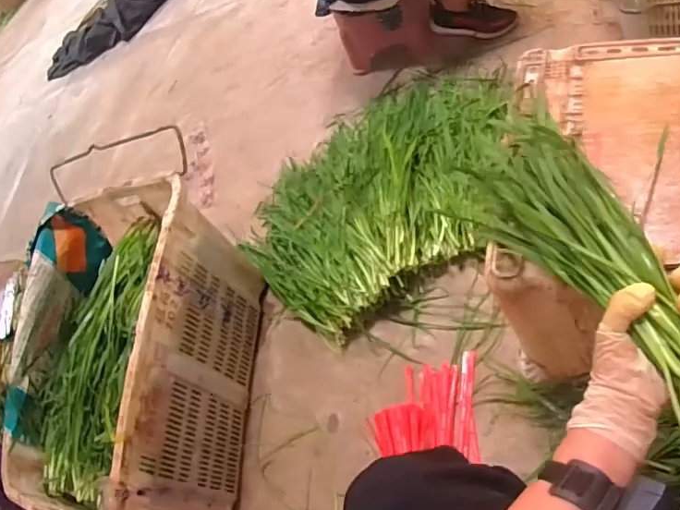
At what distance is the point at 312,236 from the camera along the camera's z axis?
3.955 ft

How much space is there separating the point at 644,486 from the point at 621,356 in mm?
115

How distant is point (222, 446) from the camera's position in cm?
108.4

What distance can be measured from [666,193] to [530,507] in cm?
38.8

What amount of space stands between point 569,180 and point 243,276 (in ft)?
2.742

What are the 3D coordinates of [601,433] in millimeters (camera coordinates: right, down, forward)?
(199, 147, 404)

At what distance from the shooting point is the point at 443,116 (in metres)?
1.252

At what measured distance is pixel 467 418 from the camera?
0.939 meters

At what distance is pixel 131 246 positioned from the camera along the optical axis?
45.84 inches

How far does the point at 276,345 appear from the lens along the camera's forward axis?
124.1 centimetres

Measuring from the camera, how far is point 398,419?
3.189 feet

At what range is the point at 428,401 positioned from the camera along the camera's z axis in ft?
3.192

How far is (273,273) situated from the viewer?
1281mm

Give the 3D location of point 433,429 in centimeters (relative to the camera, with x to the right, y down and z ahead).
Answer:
(14.9, 30.4, 95.6)

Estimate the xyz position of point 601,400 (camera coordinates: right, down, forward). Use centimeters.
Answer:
(20.8, 12.4, 42.2)
